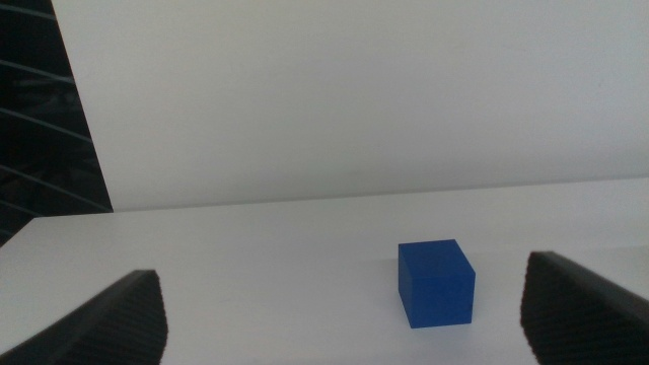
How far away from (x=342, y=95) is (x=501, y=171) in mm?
249

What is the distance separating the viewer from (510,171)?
2.105 ft

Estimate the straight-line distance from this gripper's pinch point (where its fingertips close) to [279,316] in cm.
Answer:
29.7

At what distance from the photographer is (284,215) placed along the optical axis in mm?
563

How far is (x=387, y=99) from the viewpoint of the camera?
0.590 metres

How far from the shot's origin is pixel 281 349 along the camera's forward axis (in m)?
0.366

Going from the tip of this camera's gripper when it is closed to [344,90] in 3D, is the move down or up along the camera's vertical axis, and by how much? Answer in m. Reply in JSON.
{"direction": "up", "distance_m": 0.148}

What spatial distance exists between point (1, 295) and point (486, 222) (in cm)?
50.7

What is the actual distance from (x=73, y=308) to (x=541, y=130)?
584 mm

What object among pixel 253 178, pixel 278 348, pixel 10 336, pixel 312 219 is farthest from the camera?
pixel 253 178

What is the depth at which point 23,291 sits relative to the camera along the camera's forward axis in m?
0.453

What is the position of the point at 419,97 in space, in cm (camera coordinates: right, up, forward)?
(11.6, 11.2, 59.1)

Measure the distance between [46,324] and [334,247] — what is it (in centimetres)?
27.5

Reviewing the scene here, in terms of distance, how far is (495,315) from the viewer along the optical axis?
1.261 feet

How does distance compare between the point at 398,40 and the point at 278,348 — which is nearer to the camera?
the point at 278,348

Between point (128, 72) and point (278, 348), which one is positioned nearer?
point (278, 348)

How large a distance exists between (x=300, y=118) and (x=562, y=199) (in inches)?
13.32

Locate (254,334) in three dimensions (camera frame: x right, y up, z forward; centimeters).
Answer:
(-6.3, -12.4, 38.1)

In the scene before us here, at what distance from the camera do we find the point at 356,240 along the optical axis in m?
0.502

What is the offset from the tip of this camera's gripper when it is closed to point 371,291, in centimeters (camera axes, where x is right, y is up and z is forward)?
(3.5, -6.9, 30.2)

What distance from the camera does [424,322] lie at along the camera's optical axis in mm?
373

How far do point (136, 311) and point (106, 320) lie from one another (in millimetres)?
12

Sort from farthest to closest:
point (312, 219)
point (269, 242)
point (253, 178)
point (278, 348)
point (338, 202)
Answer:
1. point (253, 178)
2. point (338, 202)
3. point (312, 219)
4. point (269, 242)
5. point (278, 348)

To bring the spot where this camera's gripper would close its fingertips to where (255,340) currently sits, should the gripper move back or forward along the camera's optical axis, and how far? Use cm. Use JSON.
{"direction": "forward", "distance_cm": 25.6}

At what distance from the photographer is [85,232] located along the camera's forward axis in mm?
554

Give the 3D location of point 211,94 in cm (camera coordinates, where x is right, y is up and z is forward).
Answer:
(-14.8, 11.3, 57.8)

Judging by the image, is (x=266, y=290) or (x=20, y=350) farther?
(x=266, y=290)
